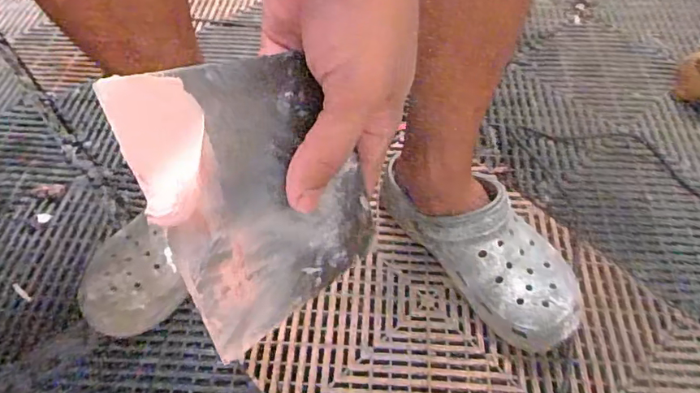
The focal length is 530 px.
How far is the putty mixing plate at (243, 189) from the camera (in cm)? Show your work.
Edge pixels: (99, 79), (240, 358)
Physical size ≈ 14.4 cm
Apparent size = sqrt((240 - 99)^2 + (358 - 79)^2) = 313 px
Distance = focal length * physical size / apparent size = 530 * 14.4 / 313 = 24.4 cm
